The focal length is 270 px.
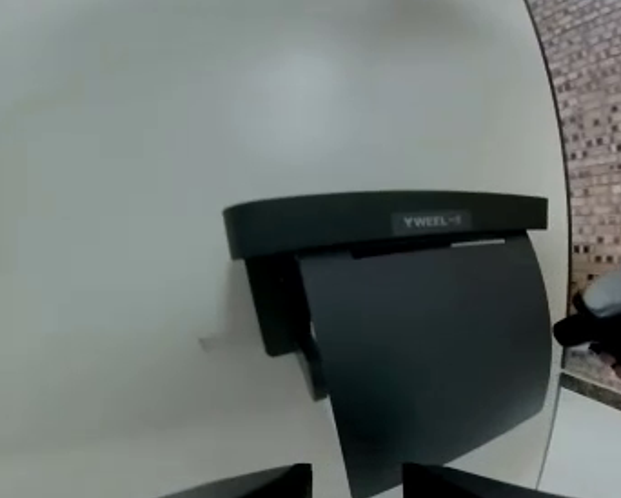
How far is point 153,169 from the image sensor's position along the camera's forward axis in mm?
191

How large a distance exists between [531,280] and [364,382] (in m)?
0.109

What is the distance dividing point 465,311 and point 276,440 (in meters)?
0.189

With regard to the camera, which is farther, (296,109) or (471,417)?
(296,109)

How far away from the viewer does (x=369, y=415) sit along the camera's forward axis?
0.093 meters

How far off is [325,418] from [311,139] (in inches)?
8.99

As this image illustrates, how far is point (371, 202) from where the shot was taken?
0.107 meters

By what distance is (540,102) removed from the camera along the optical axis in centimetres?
27.4

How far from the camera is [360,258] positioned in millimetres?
108

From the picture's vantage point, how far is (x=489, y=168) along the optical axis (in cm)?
24.8

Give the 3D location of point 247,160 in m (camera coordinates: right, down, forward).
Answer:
(-0.045, -0.064, 0.204)

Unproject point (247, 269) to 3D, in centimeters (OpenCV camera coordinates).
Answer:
(-4.5, 1.4, 19.9)

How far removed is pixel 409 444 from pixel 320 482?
0.174 meters

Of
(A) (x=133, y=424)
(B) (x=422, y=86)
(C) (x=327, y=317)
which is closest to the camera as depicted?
(C) (x=327, y=317)

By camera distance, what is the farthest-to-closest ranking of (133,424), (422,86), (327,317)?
(422,86)
(133,424)
(327,317)

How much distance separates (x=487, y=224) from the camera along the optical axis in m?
0.118

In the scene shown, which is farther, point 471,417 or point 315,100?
point 315,100

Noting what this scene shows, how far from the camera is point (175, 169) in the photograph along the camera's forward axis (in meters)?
0.194

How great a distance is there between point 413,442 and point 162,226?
0.669 ft

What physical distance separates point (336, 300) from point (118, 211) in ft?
0.572

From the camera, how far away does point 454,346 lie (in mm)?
105

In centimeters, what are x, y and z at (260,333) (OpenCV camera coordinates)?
(-3.9, 6.2, 19.9)

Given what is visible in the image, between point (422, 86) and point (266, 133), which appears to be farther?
point (422, 86)
